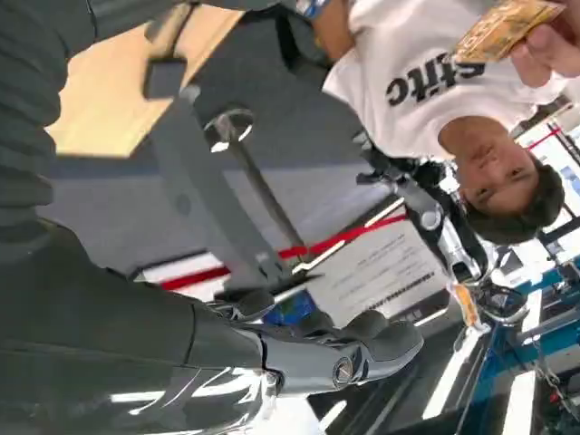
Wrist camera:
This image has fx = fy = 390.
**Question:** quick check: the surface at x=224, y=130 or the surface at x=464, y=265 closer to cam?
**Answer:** The surface at x=464, y=265

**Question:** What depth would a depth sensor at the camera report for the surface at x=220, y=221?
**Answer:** 1.54 meters

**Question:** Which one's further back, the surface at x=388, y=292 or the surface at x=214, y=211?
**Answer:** The surface at x=388, y=292

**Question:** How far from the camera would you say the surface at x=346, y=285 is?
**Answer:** 8.11 meters

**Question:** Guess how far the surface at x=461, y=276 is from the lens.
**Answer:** 1.74 meters

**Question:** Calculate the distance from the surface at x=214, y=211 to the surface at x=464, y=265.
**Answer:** 1.14 meters

